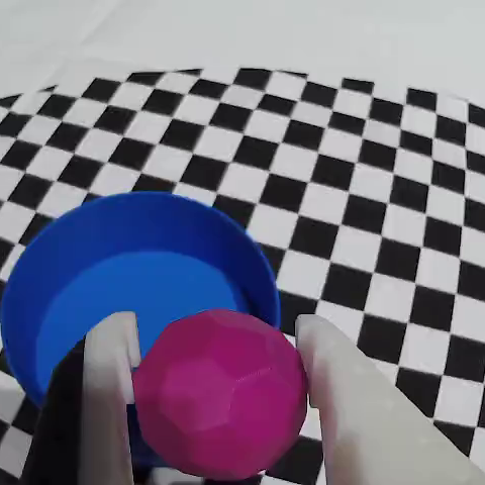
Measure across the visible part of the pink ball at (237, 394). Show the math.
Actual span ≈ 3.5 cm
Edge pixels: (134, 394), (305, 394)
Apparent span = 305 − 134 = 171 px
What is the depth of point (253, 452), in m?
0.099
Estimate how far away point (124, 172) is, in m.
0.274
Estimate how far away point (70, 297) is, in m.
0.234
